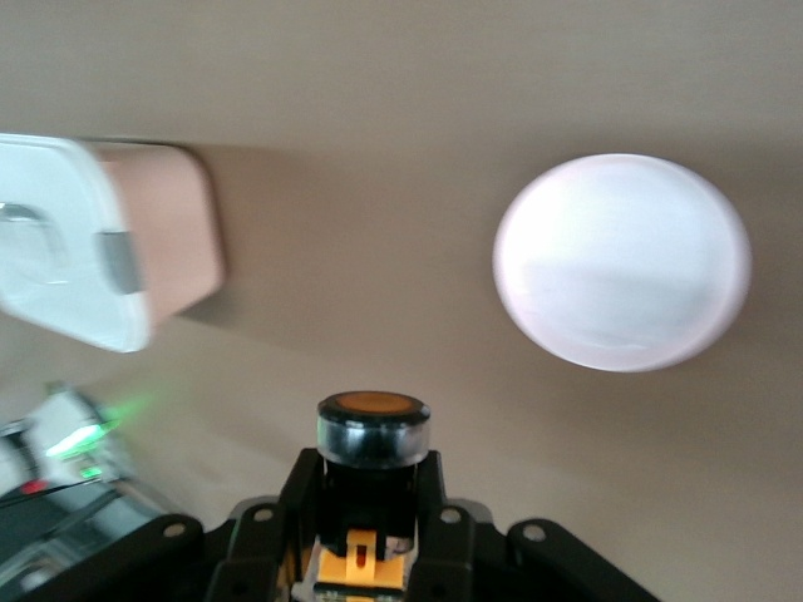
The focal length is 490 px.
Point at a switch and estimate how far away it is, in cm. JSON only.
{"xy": [373, 432], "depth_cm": 13.4}
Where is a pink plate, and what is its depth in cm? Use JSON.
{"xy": [625, 260], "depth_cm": 39.7}
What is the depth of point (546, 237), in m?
0.420
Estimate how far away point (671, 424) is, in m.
0.436
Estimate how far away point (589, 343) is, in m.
0.439
